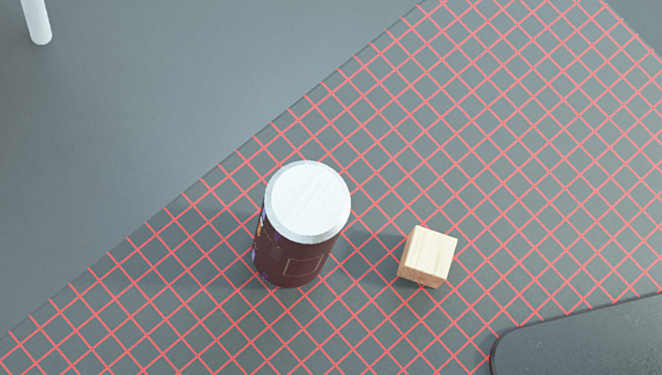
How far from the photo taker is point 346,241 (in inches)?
32.66

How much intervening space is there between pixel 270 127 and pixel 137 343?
0.186m

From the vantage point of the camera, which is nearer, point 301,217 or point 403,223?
point 301,217

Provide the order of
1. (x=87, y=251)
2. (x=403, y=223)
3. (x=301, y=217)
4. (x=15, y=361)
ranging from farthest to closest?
(x=87, y=251)
(x=403, y=223)
(x=15, y=361)
(x=301, y=217)

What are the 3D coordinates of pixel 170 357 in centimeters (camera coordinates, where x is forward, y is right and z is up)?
(78.9, -11.1, -11.7)

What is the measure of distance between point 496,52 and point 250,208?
0.231 m

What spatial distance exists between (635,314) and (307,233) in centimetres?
28.2

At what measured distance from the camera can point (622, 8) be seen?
5.604ft

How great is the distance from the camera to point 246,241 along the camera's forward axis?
0.820 metres

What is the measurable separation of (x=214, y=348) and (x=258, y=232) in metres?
0.101

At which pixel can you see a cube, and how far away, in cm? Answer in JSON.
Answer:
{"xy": [426, 257], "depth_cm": 80.1}

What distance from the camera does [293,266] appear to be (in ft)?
2.446

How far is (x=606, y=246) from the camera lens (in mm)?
854

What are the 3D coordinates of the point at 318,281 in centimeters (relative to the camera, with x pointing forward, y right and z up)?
(81.8, -0.9, -6.7)

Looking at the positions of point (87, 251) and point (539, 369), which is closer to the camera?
point (539, 369)

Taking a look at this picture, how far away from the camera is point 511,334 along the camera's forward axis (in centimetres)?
81.4

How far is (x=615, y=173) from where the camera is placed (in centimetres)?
87.3

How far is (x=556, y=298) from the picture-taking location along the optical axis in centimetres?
83.7
